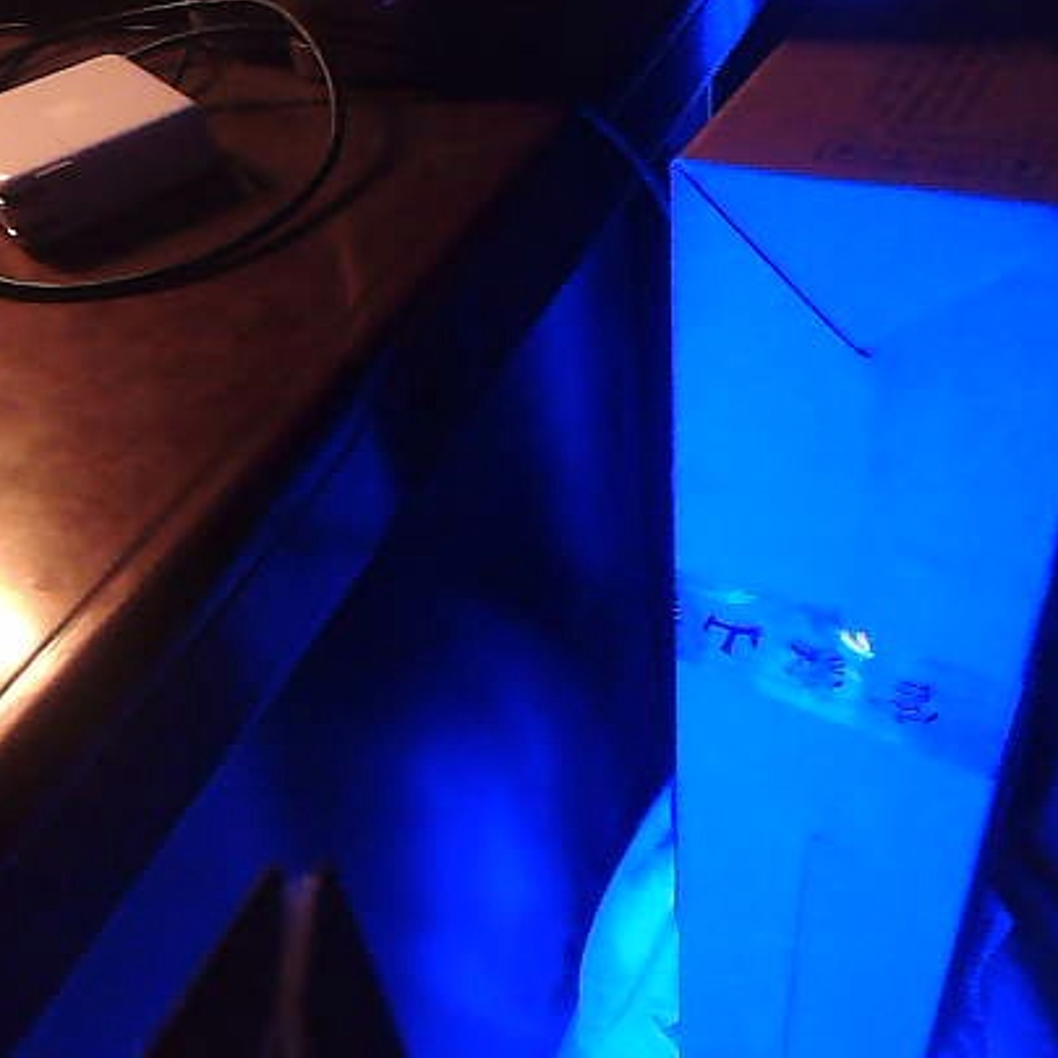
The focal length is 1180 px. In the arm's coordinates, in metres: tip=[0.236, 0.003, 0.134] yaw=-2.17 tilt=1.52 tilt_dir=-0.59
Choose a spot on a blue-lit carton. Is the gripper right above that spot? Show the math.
Blue-lit carton: pixel (892, 513)
Going straight down, the gripper lands: below the picture
Offset right in the picture ≈ 0.124 m
Offset up in the picture ≈ 0.230 m
Picture right, in the arm's axes = (cos(yaw), sin(yaw)) = (cos(-2.17), sin(-2.17)) = (-0.564, -0.826)
Picture up, in the arm's axes = (-sin(yaw), cos(yaw)) = (0.826, -0.564)
Move = offset right × picture right + offset up × picture up = 0.124 × (-0.564, -0.826) + 0.230 × (0.826, -0.564) = (0.120, -0.232) m
New position = tip + move = (0.236, 0.003) + (0.120, -0.232) = (0.356, -0.229) m
Length of the move = √(0.120² + (-0.232)²) = 0.261 m
Lined up (within 0.02 m)? 0.261 ≥ 0.02, so no
